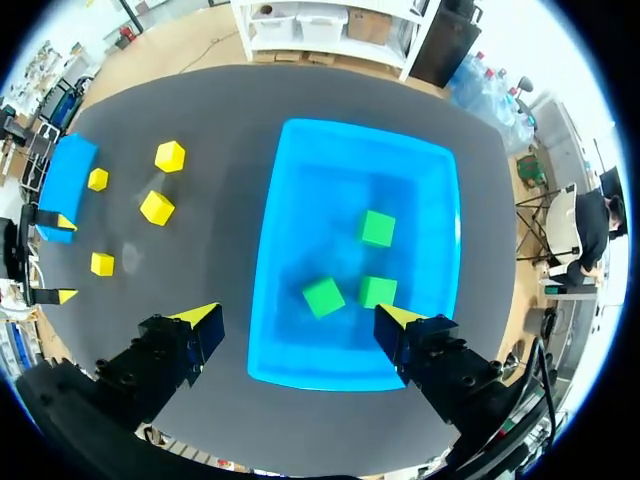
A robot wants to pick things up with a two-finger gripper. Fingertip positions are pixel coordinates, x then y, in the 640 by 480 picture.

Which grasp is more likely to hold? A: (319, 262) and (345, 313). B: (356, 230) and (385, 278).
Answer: A

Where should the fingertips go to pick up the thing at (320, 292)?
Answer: [[300, 305], [344, 281]]

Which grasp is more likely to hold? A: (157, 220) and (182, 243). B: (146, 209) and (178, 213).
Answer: B

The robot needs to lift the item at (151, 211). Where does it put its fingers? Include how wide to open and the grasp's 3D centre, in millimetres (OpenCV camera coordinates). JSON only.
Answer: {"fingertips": [[154, 232], [164, 187]], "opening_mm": 61, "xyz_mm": [-195, -31, 229]}

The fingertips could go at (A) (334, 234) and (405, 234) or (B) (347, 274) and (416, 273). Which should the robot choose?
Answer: A

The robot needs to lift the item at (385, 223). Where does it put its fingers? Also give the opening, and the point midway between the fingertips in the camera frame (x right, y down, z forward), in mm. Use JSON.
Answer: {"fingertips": [[348, 226], [394, 237]], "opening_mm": 52, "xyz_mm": [68, -2, 215]}

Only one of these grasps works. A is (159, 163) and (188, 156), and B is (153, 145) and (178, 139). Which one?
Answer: A

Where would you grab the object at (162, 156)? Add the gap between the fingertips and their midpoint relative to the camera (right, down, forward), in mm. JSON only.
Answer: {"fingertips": [[169, 185], [176, 138]], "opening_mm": 75, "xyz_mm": [-186, -101, 237]}

